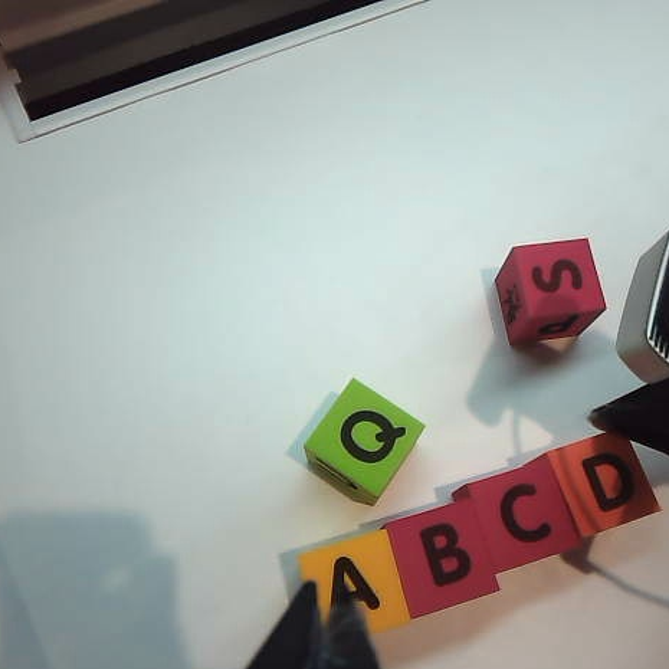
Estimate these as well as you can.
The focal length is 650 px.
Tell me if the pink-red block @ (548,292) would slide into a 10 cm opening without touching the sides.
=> yes
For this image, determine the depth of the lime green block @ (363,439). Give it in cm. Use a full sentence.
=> Relative to the camera, the lime green block @ (363,439) sits at a depth of 37.1 cm.
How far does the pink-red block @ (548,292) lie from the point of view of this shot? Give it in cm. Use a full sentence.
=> From where the picture was taken, the pink-red block @ (548,292) is about 40.8 cm away.
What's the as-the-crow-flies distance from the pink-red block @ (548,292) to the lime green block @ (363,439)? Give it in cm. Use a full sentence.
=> The 3D distance between the pink-red block @ (548,292) and the lime green block @ (363,439) comes to 14.8 cm.
